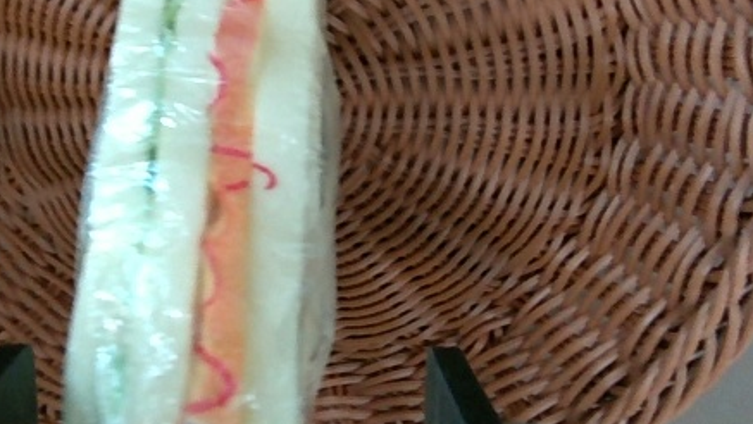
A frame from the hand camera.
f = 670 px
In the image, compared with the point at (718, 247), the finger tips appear lower.
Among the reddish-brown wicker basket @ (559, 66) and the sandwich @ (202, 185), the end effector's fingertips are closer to the sandwich.
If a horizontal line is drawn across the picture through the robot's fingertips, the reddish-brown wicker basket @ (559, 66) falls above it.
